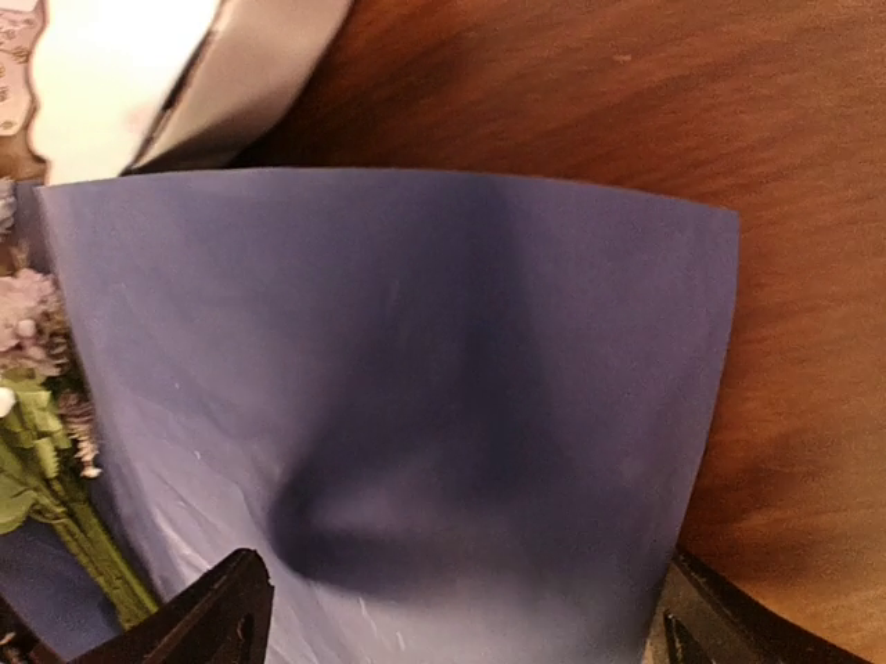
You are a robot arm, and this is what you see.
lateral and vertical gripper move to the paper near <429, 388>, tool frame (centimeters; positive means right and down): [-0.6, -3.5]
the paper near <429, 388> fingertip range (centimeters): 4.3
